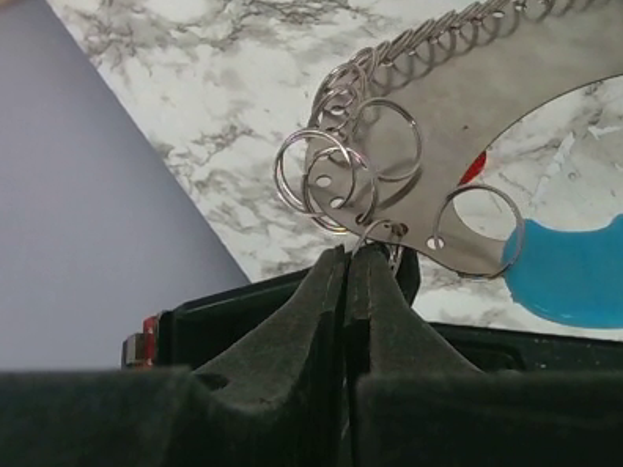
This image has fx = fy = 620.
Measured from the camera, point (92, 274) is 69.1 centimeters away.
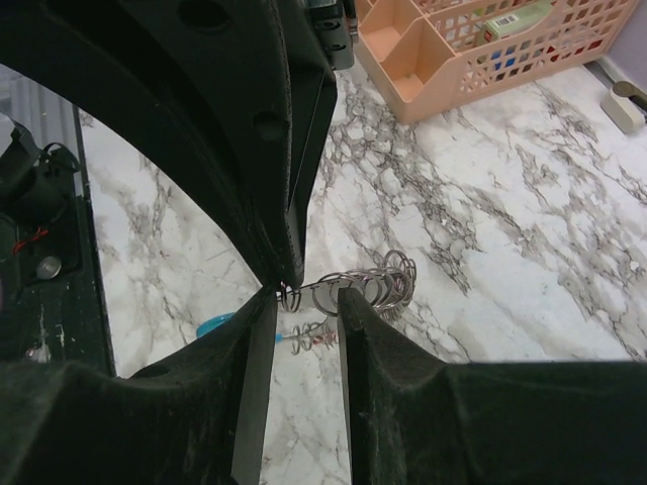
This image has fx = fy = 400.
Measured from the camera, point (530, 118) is 52.5 centimeters away.
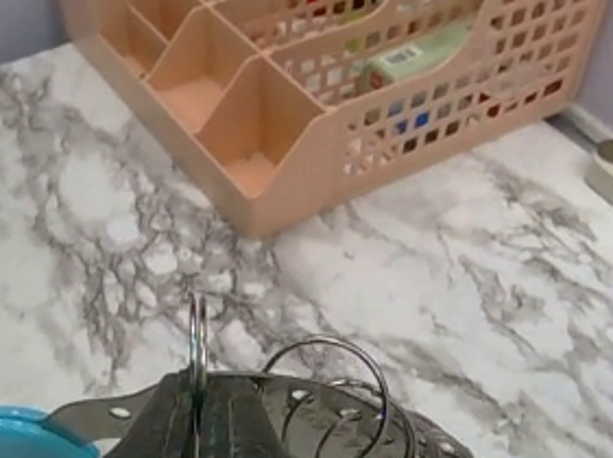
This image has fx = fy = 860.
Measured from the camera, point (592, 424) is 51.4 centimeters away.
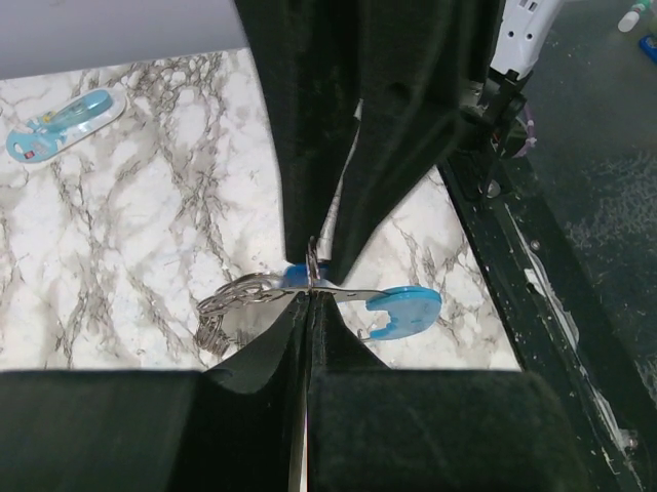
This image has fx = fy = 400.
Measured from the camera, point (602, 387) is 45.3 centimeters away.
